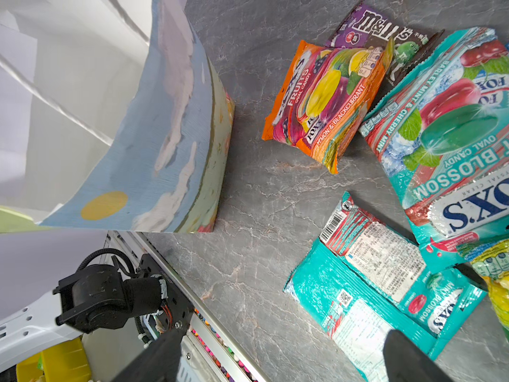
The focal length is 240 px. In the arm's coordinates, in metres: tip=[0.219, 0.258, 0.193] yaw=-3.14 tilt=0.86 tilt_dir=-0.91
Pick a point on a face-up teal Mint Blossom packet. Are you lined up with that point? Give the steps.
Face-up teal Mint Blossom packet: pixel (472, 148)
Going straight down, the gripper lands at: (378, 295)
Offset right in the picture ≈ 0.078 m
Offset up in the picture ≈ 0.112 m
Picture right, in the arm's axes = (cos(yaw), sin(yaw)) = (cos(-3.14), sin(-3.14)) = (-1.000, -0.002)
Picture up, in the arm's axes = (-sin(yaw), cos(yaw)) = (0.002, -1.000)
Move = offset right * picture right + offset up * picture up = 0.078 * (-1.000, -0.002) + 0.112 * (0.002, -1.000) = (-0.078, -0.112) m
Goal = tip + move = (0.219, 0.258) + (-0.078, -0.112) = (0.141, 0.146) m
Distance to move = sqrt((-0.078)^2 + (-0.112)^2) = 0.136 m
Lined up (within 0.02 m)? 0.136 >= 0.02, so no
